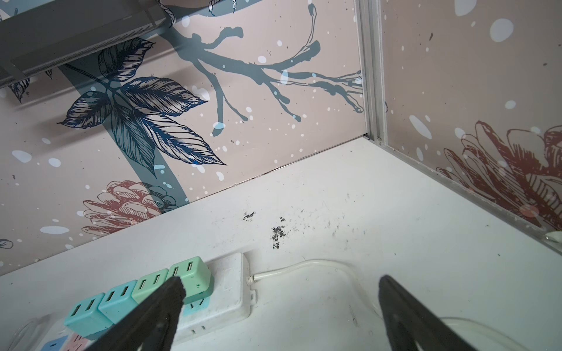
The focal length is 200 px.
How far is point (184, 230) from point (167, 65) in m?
0.350

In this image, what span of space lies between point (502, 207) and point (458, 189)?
2.43 inches

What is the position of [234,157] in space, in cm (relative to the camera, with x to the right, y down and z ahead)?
(-12.7, -3.9, 55.3)

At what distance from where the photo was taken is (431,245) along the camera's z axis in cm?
24.9

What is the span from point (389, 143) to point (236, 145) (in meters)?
0.424

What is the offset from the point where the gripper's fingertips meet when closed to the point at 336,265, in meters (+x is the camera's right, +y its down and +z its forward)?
(0.076, 0.066, 0.169)

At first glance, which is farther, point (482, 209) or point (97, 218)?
point (97, 218)

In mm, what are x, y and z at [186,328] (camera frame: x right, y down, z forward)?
(-109, 171, 231)

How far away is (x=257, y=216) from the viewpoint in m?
0.401

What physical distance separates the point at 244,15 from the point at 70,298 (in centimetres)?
63.1

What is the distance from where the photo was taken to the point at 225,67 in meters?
0.464

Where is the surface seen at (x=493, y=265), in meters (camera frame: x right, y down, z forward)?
(0.230, 0.094, 0.212)

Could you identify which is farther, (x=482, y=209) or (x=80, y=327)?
(x=482, y=209)

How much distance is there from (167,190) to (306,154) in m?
0.408

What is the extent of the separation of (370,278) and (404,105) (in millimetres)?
366

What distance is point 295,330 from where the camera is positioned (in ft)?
0.721

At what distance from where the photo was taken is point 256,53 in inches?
18.10

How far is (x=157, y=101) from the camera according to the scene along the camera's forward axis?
0.471m

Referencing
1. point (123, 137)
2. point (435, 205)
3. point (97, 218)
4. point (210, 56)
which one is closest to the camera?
point (435, 205)

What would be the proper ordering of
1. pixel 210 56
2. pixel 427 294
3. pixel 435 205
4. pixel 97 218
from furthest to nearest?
pixel 97 218
pixel 210 56
pixel 435 205
pixel 427 294

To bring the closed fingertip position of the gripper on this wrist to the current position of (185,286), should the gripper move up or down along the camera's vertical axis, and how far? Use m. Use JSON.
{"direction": "down", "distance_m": 0.079}

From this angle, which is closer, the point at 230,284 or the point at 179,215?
the point at 230,284

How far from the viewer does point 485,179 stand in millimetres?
314

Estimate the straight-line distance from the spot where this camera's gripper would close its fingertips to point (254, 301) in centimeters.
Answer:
19.9

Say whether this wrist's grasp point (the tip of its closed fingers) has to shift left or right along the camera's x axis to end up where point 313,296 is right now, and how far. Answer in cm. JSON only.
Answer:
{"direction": "right", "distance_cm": 4.2}

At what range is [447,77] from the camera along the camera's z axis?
31.2 cm

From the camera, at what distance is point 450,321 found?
0.614 feet
